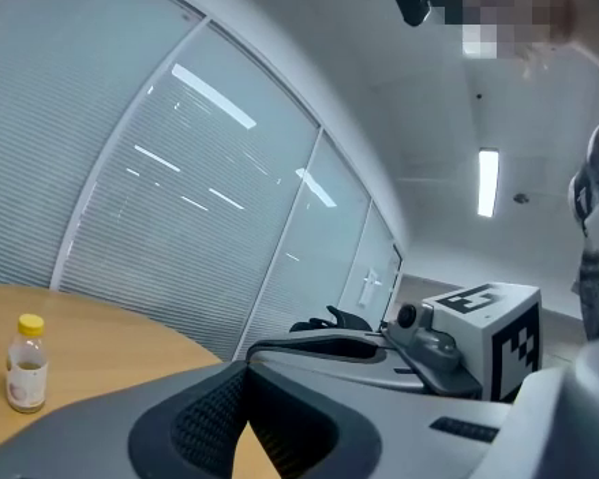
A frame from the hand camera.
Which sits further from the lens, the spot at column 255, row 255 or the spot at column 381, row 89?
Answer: the spot at column 381, row 89
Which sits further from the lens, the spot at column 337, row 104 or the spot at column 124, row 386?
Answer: the spot at column 337, row 104
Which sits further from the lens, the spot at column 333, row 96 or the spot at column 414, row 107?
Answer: the spot at column 414, row 107
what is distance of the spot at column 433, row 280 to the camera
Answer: 11.8 feet
